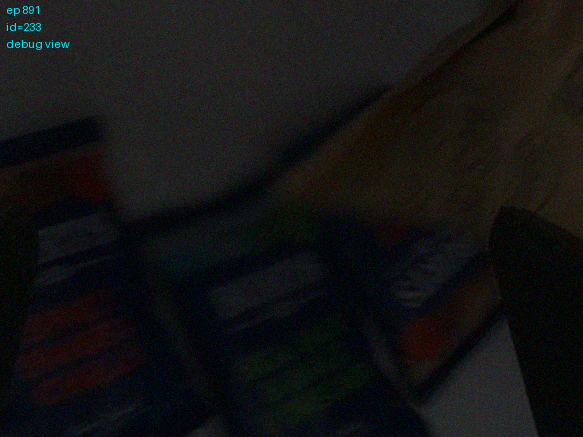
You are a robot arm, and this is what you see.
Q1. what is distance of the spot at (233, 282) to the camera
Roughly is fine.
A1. 47 cm.

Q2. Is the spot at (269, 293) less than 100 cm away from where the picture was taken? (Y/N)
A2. Y.

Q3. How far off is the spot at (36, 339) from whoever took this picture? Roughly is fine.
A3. 41 cm.

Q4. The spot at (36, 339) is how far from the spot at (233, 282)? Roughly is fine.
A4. 12 cm.

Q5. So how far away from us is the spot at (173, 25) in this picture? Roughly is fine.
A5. 53 cm.

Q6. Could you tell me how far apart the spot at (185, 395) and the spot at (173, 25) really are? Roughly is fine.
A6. 25 cm.

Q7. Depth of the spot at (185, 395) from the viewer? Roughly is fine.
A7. 45 cm.

